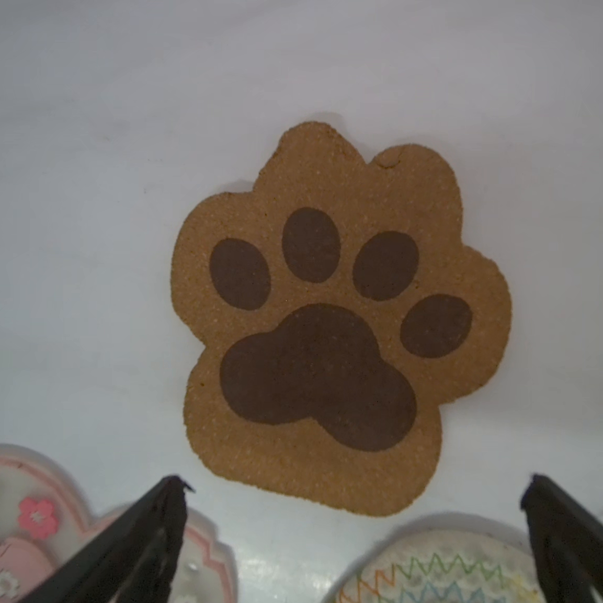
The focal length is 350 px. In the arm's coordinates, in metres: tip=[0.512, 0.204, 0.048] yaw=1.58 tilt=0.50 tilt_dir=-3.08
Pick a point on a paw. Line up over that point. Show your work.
Paw: pixel (334, 326)
Going straight down, the gripper lands at: (350, 453)
Offset right in the picture ~ -0.006 m
Offset up in the picture ~ 0.042 m
Picture right, in the arm's axes = (cos(yaw), sin(yaw)) = (cos(1.58), sin(1.58)) = (-0.009, 1.000)
Picture up, in the arm's axes = (-sin(yaw), cos(yaw)) = (-1.000, -0.009)
Move = offset right * picture right + offset up * picture up = -0.006 * (-0.009, 1.000) + 0.042 * (-1.000, -0.009) = (-0.042, -0.006) m
New position = tip + move = (0.512, 0.204) + (-0.042, -0.006) = (0.470, 0.198) m
Distance to move = sqrt((-0.042)**2 + (-0.006)**2) = 0.042 m
Lined up already (within 0.02 m)? 0.042 >= 0.02, so no
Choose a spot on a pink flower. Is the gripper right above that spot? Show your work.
Pink flower: pixel (38, 517)
Going straight down, the gripper lands at: (350, 453)
Offset right in the picture ~ -0.115 m
Offset up in the picture ~ -0.025 m
Picture right, in the arm's axes = (cos(yaw), sin(yaw)) = (cos(1.58), sin(1.58)) = (-0.009, 1.000)
Picture up, in the arm's axes = (-sin(yaw), cos(yaw)) = (-1.000, -0.009)
Move = offset right * picture right + offset up * picture up = -0.115 * (-0.009, 1.000) + (-0.025) * (-1.000, -0.009) = (0.026, -0.115) m
New position = tip + move = (0.512, 0.204) + (0.026, -0.115) = (0.538, 0.089) m
Distance to move = sqrt(0.026**2 + (-0.115)**2) = 0.118 m
Lined up (within 0.02 m)? 0.118 >= 0.02, so no
